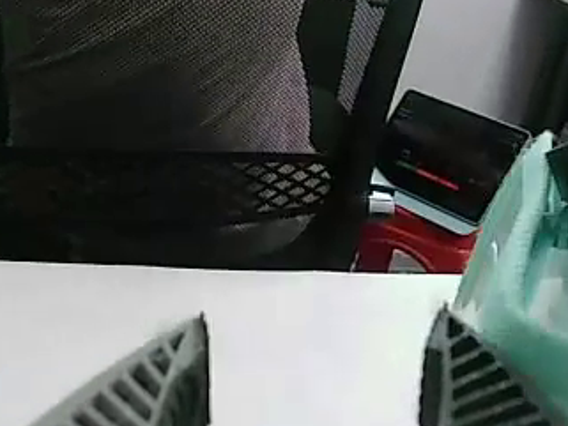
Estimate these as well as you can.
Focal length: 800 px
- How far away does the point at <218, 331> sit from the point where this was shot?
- The camera sees the point at <218, 331> at a depth of 44.7 centimeters.
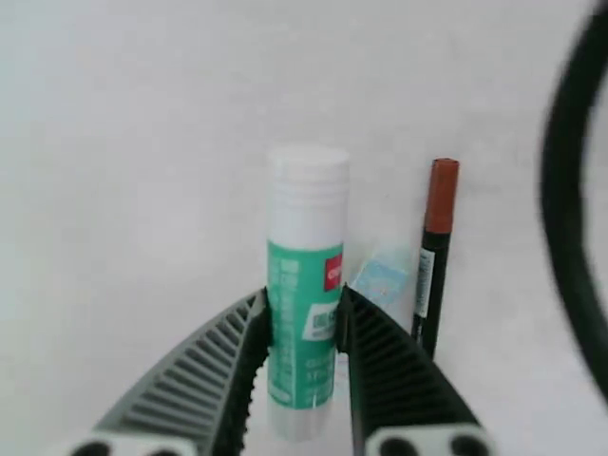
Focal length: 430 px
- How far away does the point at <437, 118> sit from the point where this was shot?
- The camera sees the point at <437, 118> at a depth of 16.3 centimeters.
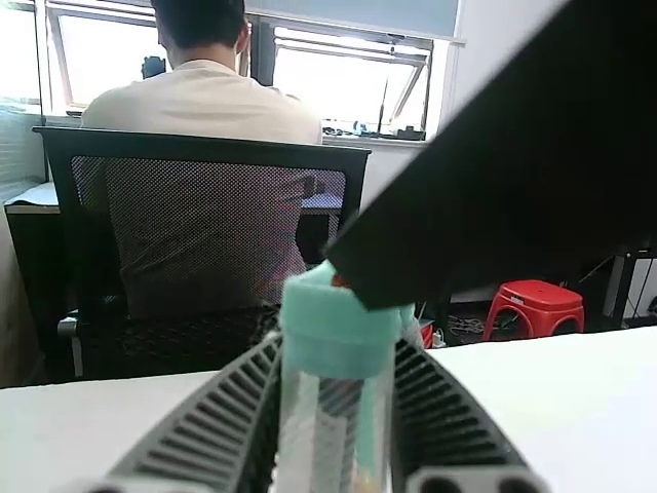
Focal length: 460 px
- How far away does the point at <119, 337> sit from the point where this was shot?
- The camera sees the point at <119, 337> at a depth of 70.3 centimeters.
